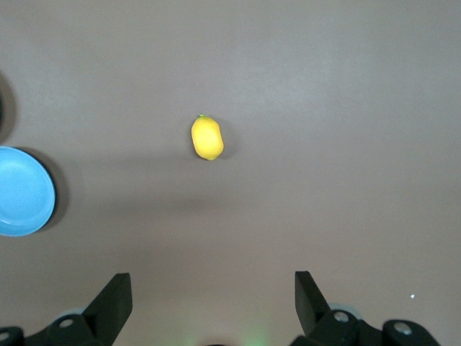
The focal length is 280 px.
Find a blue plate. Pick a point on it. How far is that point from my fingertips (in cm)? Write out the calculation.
Where the fingertips would meet: pixel (213, 275), depth: about 16.4 cm
Blue plate: pixel (27, 196), depth: about 61.0 cm
Forward = object depth - fingertip depth = 61.0 - 16.4 = 44.6 cm
Right of the fingertips: about -44.1 cm
Down from the fingertips: about -1.1 cm
Total distance = sqrt(forward^2 + right^2 + down^2) = sqrt(44.6^2 + (-44.1)^2 + (-1.1)^2) = 62.7 cm
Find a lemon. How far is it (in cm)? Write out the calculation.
Location: (209, 144)
Edges: (201, 115), (212, 159)
Span in pixels = sqrt((212 - 201)^2 + (159 - 115)^2) = 45 px
True span: about 9.0 cm
Distance = focal length * true span / span in pixels = 280 * 9.0 / 45 = 56.0 cm
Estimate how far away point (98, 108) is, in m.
0.577
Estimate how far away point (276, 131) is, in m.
0.583
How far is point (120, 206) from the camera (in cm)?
62.0
